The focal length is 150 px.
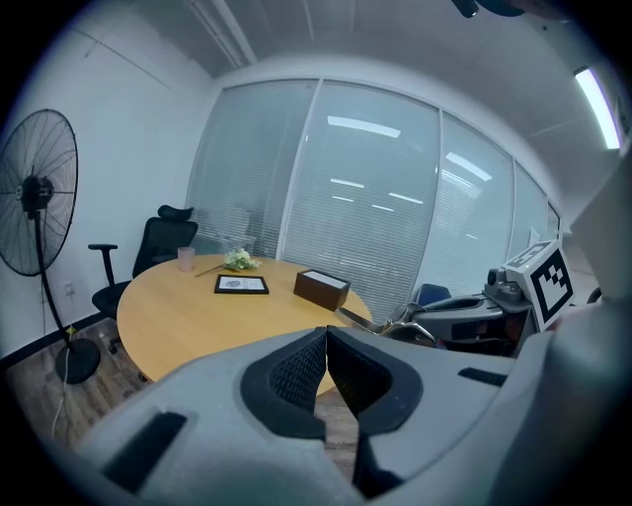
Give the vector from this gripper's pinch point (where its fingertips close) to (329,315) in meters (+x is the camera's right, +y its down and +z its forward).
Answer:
(0.025, 0.166, 0.391)

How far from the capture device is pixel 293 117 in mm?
933

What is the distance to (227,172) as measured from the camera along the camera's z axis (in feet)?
3.44

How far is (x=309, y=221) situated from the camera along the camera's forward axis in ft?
3.39

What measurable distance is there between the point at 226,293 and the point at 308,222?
713mm

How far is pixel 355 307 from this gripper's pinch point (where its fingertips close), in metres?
0.54

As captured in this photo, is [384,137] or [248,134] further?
[248,134]

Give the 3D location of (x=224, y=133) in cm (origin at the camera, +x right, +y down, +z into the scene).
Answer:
(-85.5, -107.7, 99.3)

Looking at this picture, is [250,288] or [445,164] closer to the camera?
[250,288]

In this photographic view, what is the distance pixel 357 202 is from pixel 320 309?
76.7cm

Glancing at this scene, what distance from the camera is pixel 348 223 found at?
1.01 metres

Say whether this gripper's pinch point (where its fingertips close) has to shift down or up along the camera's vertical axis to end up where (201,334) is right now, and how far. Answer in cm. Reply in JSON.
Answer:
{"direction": "down", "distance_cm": 13.5}

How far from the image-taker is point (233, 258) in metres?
0.67

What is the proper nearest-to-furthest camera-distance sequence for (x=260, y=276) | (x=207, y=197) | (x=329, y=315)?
(x=329, y=315) < (x=260, y=276) < (x=207, y=197)

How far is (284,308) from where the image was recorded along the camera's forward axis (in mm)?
482

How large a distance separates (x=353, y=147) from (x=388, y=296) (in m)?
1.13

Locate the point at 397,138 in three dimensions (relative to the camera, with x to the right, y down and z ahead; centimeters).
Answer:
(57.8, -85.5, 87.7)

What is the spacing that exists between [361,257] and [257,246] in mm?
797

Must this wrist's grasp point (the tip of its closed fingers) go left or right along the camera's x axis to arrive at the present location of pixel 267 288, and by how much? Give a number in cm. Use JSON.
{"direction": "left", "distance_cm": 21.9}

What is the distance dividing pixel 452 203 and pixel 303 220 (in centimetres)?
115.9

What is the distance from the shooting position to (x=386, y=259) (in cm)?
101.7

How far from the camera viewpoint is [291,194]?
1011 mm

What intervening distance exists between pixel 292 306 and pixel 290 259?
61.0 centimetres

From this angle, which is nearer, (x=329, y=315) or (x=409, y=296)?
(x=329, y=315)

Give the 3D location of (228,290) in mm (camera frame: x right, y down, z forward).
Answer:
(-326, 131, 478)

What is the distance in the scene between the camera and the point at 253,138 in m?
0.99

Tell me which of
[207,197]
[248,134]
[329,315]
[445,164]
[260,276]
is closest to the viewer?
[329,315]
